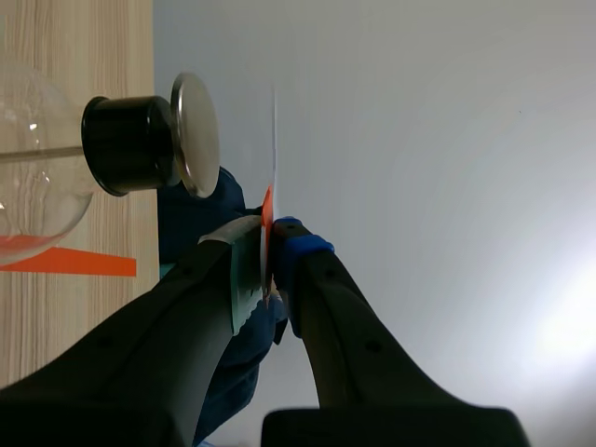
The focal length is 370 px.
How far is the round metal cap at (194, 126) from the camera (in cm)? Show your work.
Real size ≈ 4.7 cm
Endpoints: (191, 74), (199, 196)
Apparent size = sqrt((199 - 191)^2 + (196 - 74)^2) = 122 px
Distance from the camera = focal length * real size / apparent size = 370 * 4.7 / 122 = 14.3 cm
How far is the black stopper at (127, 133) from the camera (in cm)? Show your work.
Real size ≈ 3.4 cm
Endpoints: (123, 99), (134, 190)
Apparent size = sqrt((134 - 123)^2 + (190 - 99)^2) = 92 px
Distance from the camera = focal length * real size / apparent size = 370 * 3.4 / 92 = 13.7 cm
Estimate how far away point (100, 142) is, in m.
0.129
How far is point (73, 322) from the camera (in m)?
0.282
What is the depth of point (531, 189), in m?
1.002
